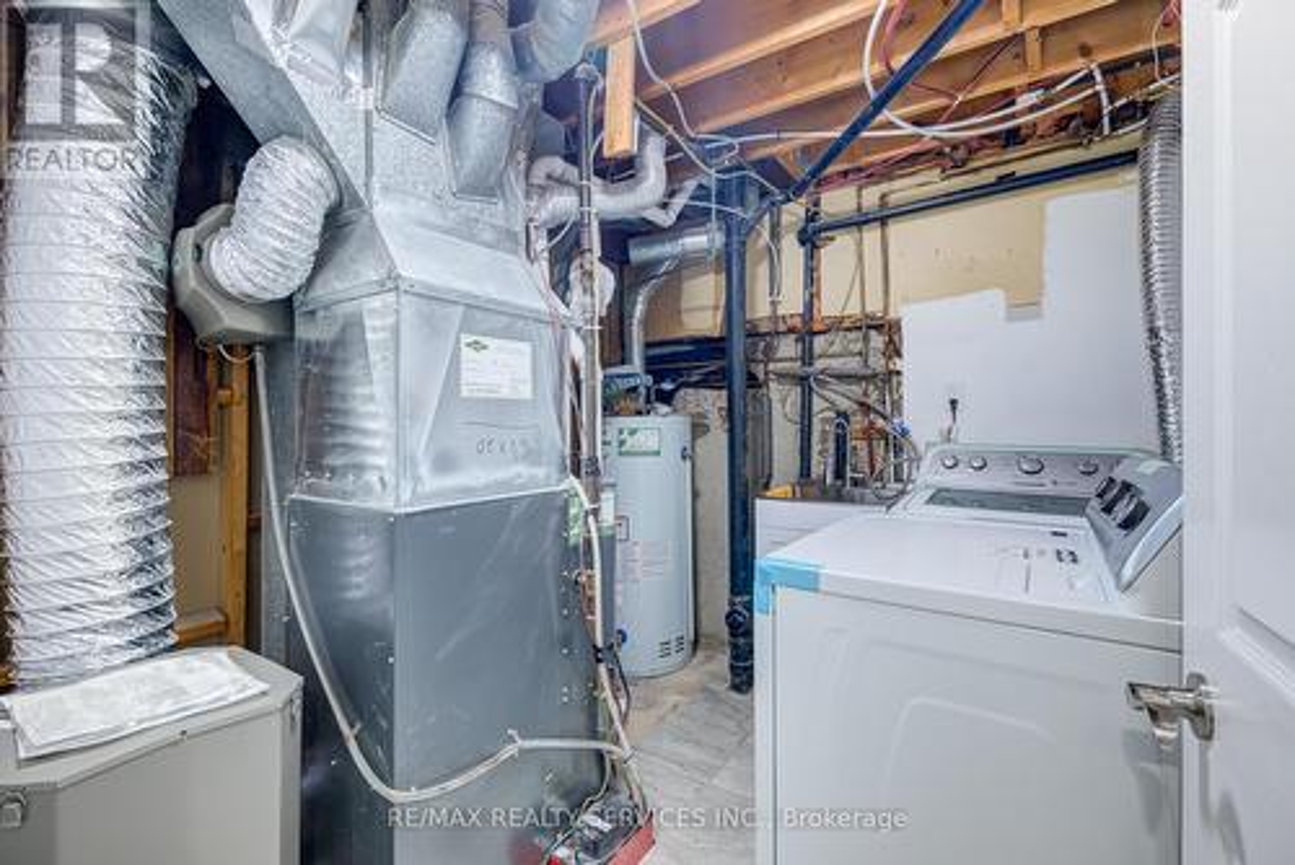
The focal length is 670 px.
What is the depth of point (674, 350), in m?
2.941
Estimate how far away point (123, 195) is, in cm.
128.2
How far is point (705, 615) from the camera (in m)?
2.966
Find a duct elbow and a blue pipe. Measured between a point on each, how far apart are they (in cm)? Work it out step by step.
Duct elbow: at (275, 224), depth: about 132.8 cm
Blue pipe: at (736, 438), depth: about 255.3 cm
Offset across the image: about 116.1 cm
Depth offset = 255.3 - 132.8 = 122.5 cm
Total distance = sqrt(offset across the image^2 + depth offset^2) = sqrt(116.1^2 + 122.5^2) = 168.8 cm
